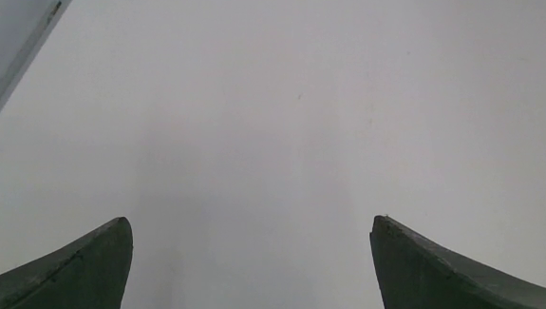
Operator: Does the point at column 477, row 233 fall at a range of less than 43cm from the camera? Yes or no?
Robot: Yes
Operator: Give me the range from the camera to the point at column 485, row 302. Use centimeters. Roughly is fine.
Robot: About 8cm.
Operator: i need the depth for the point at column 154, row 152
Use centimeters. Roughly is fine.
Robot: Looks like 30cm.
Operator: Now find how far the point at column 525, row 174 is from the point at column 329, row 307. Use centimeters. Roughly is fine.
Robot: The distance is about 19cm.
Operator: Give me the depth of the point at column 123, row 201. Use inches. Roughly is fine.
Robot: 11in from the camera.
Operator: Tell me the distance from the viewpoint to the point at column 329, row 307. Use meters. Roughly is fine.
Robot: Depth: 0.23m.
